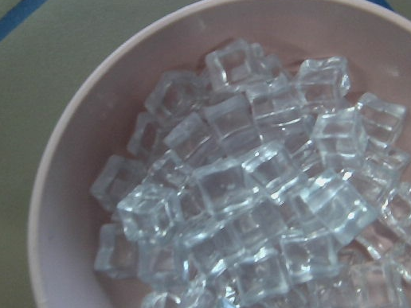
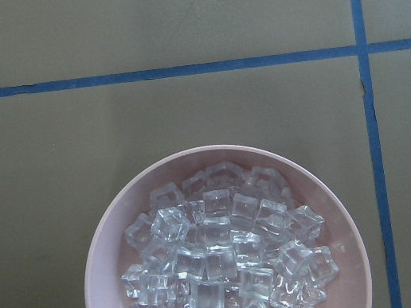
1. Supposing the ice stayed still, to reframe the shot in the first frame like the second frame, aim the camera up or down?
Up
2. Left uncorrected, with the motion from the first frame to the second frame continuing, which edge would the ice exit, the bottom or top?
Bottom
